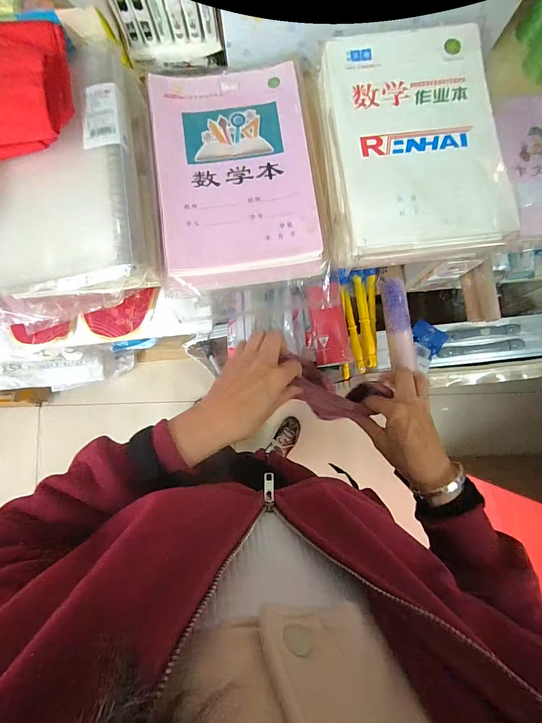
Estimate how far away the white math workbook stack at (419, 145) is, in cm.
39.6
